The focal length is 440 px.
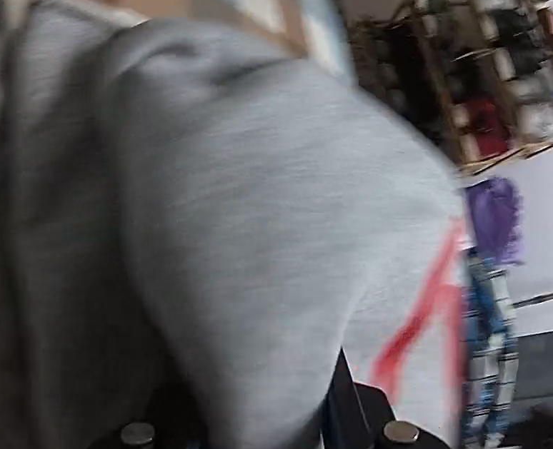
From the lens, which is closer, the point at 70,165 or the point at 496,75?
the point at 70,165

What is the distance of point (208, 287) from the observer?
0.314ft

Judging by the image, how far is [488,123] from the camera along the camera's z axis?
1230mm

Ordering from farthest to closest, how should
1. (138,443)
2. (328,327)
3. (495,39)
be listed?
1. (495,39)
2. (328,327)
3. (138,443)

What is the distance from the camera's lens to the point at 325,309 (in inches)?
4.06

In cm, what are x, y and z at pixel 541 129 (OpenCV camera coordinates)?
(80.6, -29.3, 114.0)

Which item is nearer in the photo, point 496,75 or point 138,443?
point 138,443

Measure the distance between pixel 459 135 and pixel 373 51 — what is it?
420 mm

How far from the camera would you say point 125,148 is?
0.112 m

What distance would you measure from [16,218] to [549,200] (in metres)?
1.565

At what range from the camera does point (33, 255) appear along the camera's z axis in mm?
110

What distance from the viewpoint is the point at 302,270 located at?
10.6 centimetres

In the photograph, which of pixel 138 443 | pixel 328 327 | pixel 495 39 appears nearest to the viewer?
pixel 138 443

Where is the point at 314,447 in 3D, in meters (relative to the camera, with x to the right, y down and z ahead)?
(0.009, 0.051, 0.091)

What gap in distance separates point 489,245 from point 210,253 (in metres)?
1.263

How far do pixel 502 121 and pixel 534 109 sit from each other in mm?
115

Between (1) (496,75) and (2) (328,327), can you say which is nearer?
(2) (328,327)

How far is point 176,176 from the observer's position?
10.5 cm

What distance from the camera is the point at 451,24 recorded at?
1.277 m

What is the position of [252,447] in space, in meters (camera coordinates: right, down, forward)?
(-0.005, 0.047, 0.084)

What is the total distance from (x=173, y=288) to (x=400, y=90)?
1438 mm

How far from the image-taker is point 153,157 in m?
0.108
